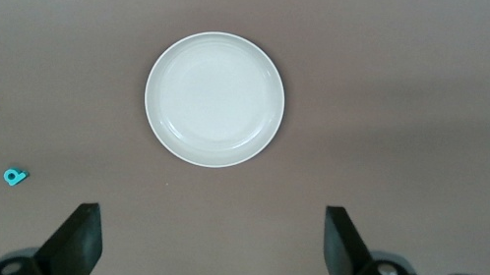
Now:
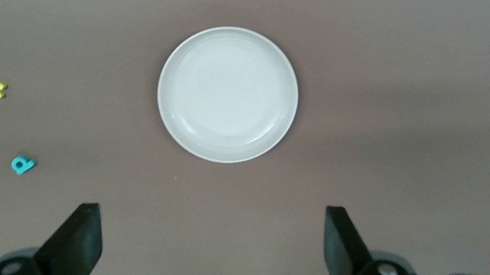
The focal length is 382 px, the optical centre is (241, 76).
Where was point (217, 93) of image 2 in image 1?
[205, 98]
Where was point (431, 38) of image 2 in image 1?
[416, 36]
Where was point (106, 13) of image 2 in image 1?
[91, 22]
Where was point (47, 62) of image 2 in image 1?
[35, 73]
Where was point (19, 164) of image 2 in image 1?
[11, 176]
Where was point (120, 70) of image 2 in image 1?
[107, 78]
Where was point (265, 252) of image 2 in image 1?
[259, 256]
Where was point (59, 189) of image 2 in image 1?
[52, 199]
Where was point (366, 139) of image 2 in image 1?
[356, 139]
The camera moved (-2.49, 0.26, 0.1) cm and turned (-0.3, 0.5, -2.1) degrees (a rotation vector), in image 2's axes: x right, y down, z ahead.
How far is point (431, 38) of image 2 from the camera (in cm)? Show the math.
Match in image 1: (416, 36)
Lens distortion: small
Corrected for the turn = (416, 36) rotated by (0.3, -0.5, 2.1) degrees = (413, 40)
Shift in x = 413 − 431 = -18 px
Pixels from centre = 413 − 241 = 172 px
Depth = (focal length × move right − pixels from centre × move ahead) / shift = (382 × (-2.49) − 172 × 0.1) / (-18) = (-951.18 − 17.2) / (-18) = -968.38 / (-18) = 53.8 cm
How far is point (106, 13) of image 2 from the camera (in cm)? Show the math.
Match in image 1: (91, 22)
Lens distortion: small
Corrected for the turn = (91, 22) rotated by (0.3, -0.5, 2.1) degrees = (89, 14)
Shift in x = 89 − 106 = -17 px
Pixels from centre = 89 − 241 = -152 px
Depth = (focal length × move right − pixels from centre × move ahead) / shift = (382 × (-2.49) − (-152) × 0.1) / (-17) = (-951.18 − (-15.2)) / (-17) = -935.98 / (-17) = 55.1 cm
